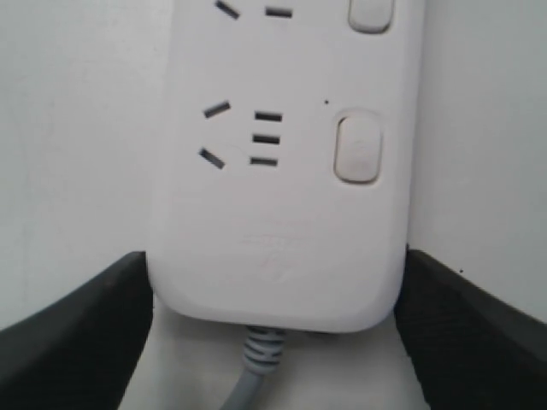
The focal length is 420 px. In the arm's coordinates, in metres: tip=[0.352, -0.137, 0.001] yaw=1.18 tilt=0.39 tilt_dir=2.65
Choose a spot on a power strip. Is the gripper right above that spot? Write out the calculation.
Power strip: at (283, 213)
Going straight down, the gripper lands at: (277, 298)
Error right in the image ≈ 0.001 m
Error up in the image ≈ 0.024 m
Image right, in the arm's axes = (cos(yaw), sin(yaw)) = (cos(1.18), sin(1.18)) = (0.381, 0.925)
Image up, in the arm's axes = (-sin(yaw), cos(yaw)) = (-0.925, 0.381)
Move = error right × image right + error up × image up = 0.001 × (0.381, 0.925) + 0.024 × (-0.925, 0.381) = (-0.022, 0.010) m
New position = tip + move = (0.352, -0.137) + (-0.022, 0.010) = (0.330, -0.127) m
Distance to move = √((-0.022)² + 0.010²) = 0.024 m
Lined up (within 0.02 m)? 0.024 ≥ 0.02, so no
